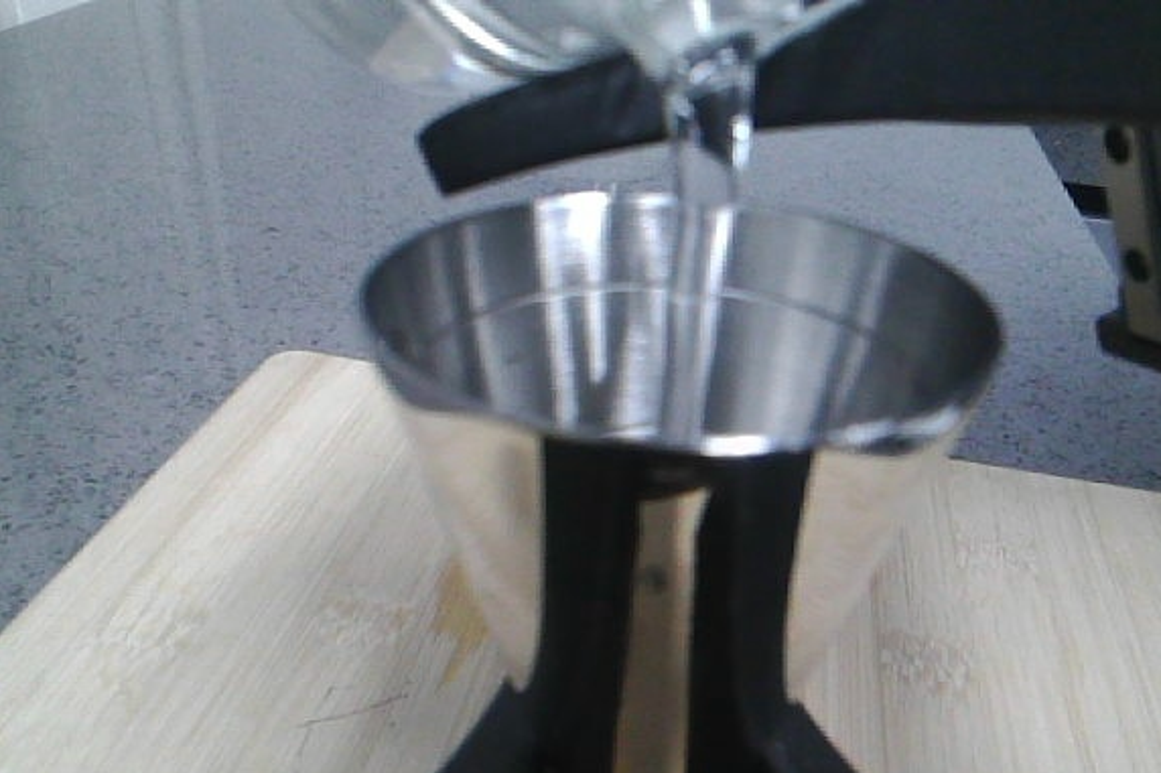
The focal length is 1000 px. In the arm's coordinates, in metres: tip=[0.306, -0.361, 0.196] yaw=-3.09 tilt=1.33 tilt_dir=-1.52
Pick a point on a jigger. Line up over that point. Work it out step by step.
Jigger: at (678, 410)
Spot straight below the gripper: (643, 730)
Gap right in the picture ≈ 0.001 m
Gap up in the picture ≈ -0.002 m
Picture right, in the arm's axes = (cos(yaw), sin(yaw)) = (cos(-3.09), sin(-3.09)) = (-0.999, -0.052)
Picture up, in the arm's axes = (-sin(yaw), cos(yaw)) = (0.052, -0.999)
Move = gap right * picture right + gap up * picture up = 0.001 * (-0.999, -0.052) + (-0.002) * (0.052, -0.999) = (-0.001, 0.002) m
Goal = tip + move = (0.306, -0.361) + (-0.001, 0.002) = (0.305, -0.359) m
Length of the move = sqrt((-0.001)^2 + 0.002^2) = 0.002 m
Already lined up (within 0.02 m)? 0.002 < 0.02, so yes
